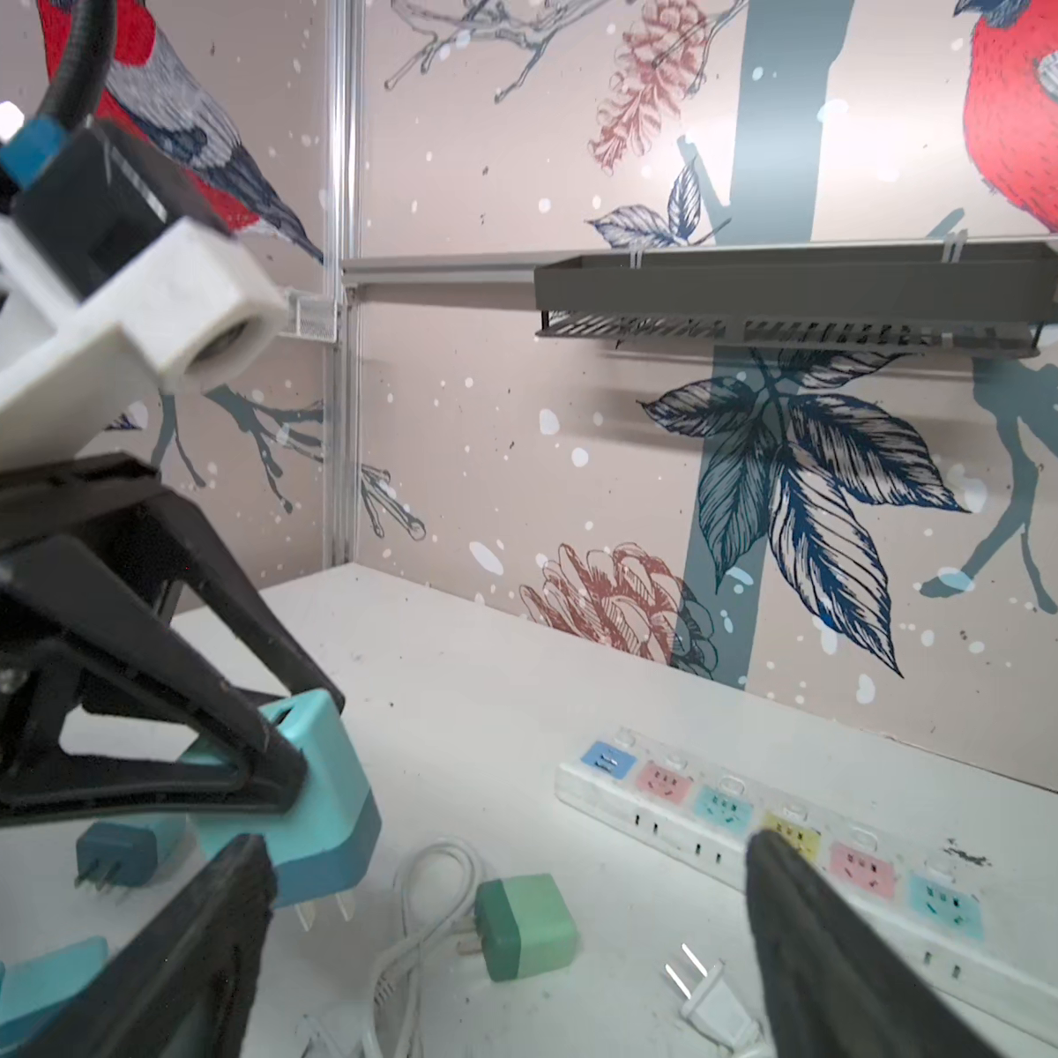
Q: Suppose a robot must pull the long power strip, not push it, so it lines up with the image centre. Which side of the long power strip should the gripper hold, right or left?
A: Left.
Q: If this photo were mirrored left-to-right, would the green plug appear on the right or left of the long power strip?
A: Right.
